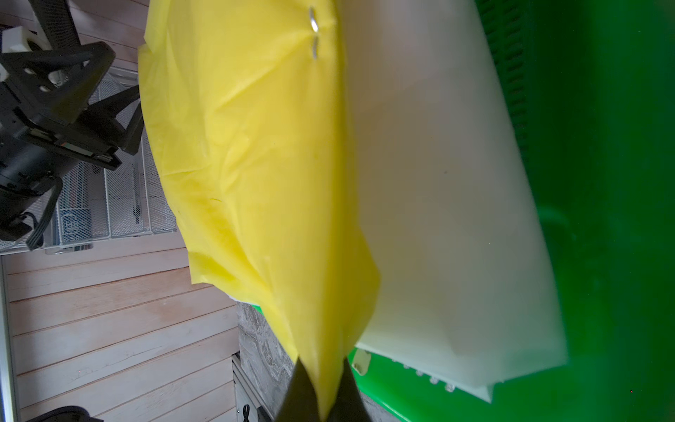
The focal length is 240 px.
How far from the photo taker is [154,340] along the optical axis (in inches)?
24.07

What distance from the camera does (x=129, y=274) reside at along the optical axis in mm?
585

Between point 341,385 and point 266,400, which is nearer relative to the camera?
point 341,385

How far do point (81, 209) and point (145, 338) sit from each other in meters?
0.334

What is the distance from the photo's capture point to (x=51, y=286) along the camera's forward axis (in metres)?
0.513

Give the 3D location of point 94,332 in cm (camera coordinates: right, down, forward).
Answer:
(-54.3, 26.9, 55.0)

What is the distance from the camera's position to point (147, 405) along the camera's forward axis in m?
0.603

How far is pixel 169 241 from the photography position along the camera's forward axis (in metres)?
0.633

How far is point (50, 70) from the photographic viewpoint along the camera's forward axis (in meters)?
0.196

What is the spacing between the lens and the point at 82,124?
9.66 inches

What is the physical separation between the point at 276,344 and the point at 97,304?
0.445 meters

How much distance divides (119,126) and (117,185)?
1.076ft

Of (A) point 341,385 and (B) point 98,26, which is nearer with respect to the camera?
(A) point 341,385

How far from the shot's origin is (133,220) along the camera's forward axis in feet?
1.746

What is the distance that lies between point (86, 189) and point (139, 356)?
0.400m

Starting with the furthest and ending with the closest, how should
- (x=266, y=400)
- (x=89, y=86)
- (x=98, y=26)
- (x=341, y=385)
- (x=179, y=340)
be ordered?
(x=179, y=340), (x=266, y=400), (x=98, y=26), (x=89, y=86), (x=341, y=385)

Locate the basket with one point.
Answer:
(602, 219)

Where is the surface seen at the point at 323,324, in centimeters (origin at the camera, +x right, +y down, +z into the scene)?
(-0.1, 3.6, 7.9)
